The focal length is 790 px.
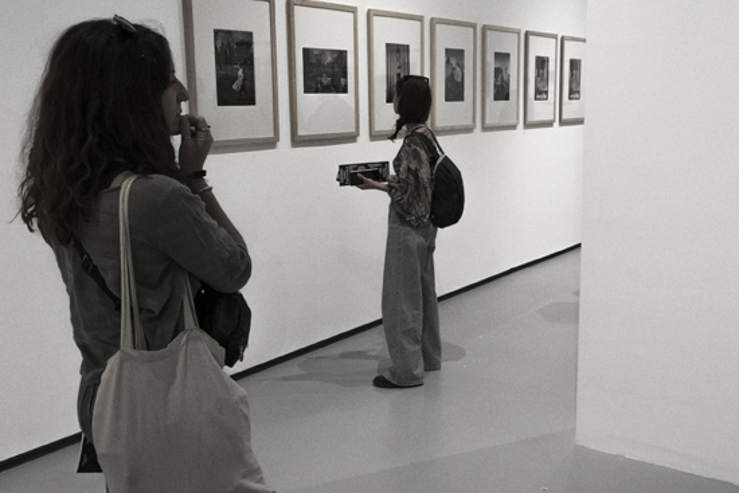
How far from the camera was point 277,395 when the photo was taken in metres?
4.77

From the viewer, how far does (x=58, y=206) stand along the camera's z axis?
1798mm

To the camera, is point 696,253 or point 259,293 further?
point 259,293

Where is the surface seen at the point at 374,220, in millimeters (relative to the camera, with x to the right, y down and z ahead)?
(59, -193, 5962)

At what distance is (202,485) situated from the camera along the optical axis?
1.86 m

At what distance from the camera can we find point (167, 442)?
183cm

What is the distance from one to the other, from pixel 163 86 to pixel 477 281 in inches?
224

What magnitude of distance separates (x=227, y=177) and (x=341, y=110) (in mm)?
1087

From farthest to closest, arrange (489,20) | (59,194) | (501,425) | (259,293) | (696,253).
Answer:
(489,20) → (259,293) → (501,425) → (696,253) → (59,194)

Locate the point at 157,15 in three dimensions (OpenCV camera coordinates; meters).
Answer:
(-1.09, -1.22, 4.36)

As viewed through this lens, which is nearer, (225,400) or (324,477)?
(225,400)

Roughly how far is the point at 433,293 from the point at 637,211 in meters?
1.71

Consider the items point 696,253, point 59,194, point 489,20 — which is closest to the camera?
point 59,194

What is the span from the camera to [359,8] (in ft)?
18.2

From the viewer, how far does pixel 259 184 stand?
16.4ft

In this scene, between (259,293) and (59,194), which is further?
(259,293)

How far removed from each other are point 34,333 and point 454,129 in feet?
12.3

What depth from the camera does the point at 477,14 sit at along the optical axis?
6.75 m

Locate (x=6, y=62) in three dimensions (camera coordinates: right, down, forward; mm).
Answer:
(-1588, -821, 3756)

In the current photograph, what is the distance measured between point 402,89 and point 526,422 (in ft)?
6.53

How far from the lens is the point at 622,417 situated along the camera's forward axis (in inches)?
149

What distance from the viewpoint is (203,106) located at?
4584mm

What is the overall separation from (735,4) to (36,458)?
3827 mm
